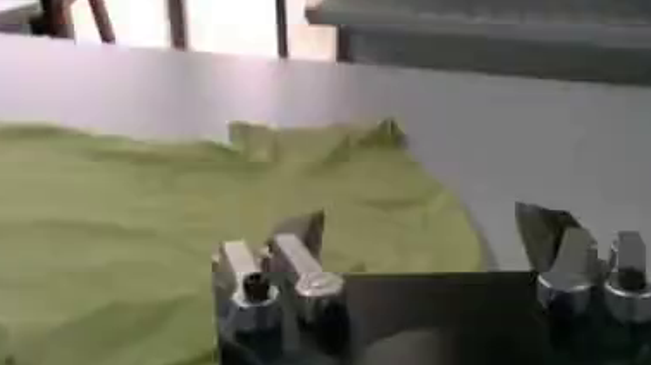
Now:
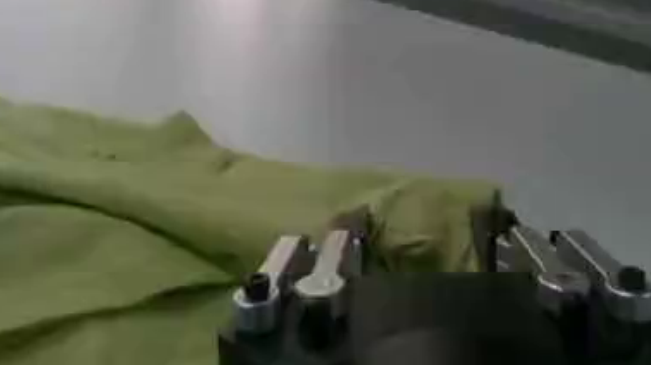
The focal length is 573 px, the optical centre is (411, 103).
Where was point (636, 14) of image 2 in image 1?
[623, 23]
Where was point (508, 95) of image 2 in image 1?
[492, 129]
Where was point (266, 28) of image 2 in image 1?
[279, 109]
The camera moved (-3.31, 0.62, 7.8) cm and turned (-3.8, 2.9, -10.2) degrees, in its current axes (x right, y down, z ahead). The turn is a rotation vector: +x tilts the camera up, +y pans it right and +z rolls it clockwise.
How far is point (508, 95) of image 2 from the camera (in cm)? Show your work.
In image 1: (492, 129)
Lens distortion: small
With the camera's turn undone = (492, 129) rotated by (3.8, -2.9, 10.2) degrees = (460, 102)
Disparity in x = 460 - 508 = -48 px
Pixels from centre = 460 - 411 = 49 px
Depth = (focal length * move right - pixels from centre * move ahead) / disparity = (573 * (-3.31) - 49 * 7.8) / (-48) = (-1896.63 - 382.2) / (-48) = -2278.83 / (-48) = 47.5 cm
